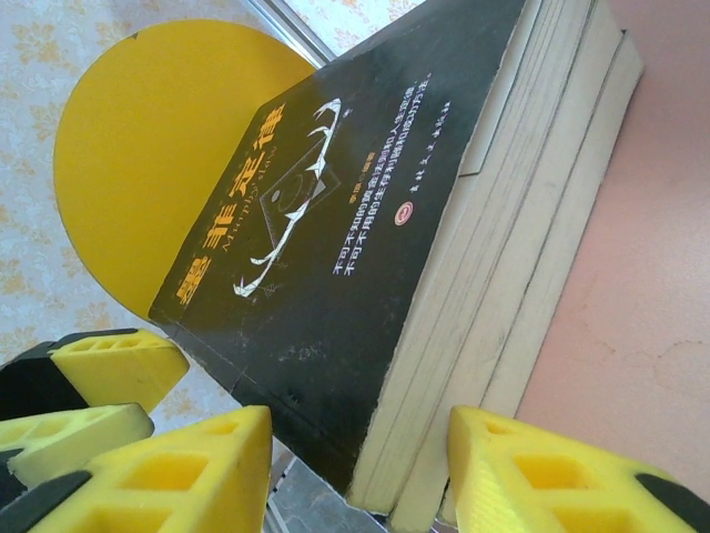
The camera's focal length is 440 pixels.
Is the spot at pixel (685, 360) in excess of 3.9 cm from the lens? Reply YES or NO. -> YES.
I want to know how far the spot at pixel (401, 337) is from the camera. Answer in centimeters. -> I'd estimate 8.5 cm.
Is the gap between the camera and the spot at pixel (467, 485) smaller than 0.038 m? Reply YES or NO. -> NO.
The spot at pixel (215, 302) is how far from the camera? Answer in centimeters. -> Roughly 17.6 cm.
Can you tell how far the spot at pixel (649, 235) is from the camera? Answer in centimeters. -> 10.7 cm.
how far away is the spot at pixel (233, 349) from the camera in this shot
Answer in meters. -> The depth is 0.142 m.
